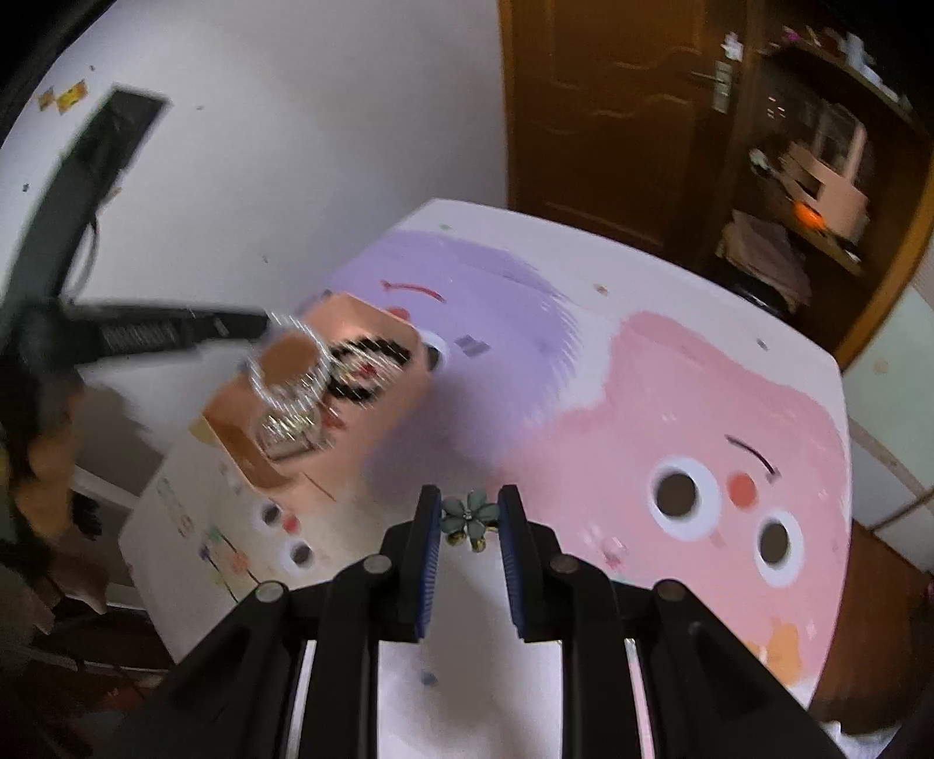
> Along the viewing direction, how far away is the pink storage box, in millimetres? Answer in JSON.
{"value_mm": 276}
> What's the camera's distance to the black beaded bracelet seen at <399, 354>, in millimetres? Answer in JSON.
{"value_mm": 312}
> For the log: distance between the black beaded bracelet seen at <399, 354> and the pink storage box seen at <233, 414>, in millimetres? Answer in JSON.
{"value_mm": 166}
